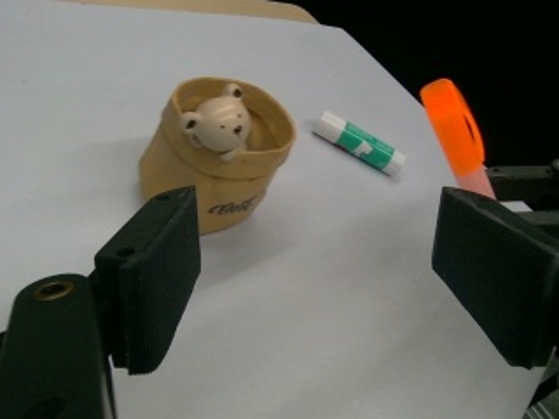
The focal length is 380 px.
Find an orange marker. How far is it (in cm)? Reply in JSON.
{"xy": [444, 102], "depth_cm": 16.6}
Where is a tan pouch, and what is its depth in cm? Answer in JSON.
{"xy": [179, 164], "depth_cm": 20.8}
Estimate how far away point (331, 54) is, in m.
0.525
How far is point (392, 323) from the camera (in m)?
0.278
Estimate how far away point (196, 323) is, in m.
0.215
